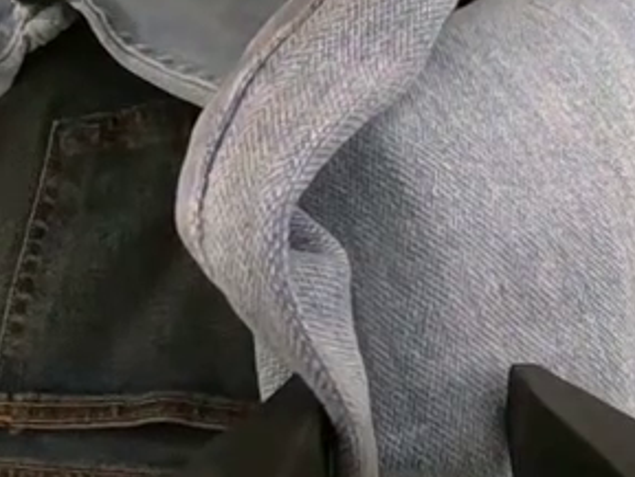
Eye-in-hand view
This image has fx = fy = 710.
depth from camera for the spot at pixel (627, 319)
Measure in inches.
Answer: 4.8 inches.
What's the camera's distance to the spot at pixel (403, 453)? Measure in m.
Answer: 0.112 metres.
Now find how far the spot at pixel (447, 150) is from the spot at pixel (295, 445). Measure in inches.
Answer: 2.4 inches.
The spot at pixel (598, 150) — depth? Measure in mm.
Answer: 127 millimetres.
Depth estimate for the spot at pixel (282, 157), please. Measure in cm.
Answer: 10.0 centimetres.
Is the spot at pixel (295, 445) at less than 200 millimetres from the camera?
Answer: Yep.
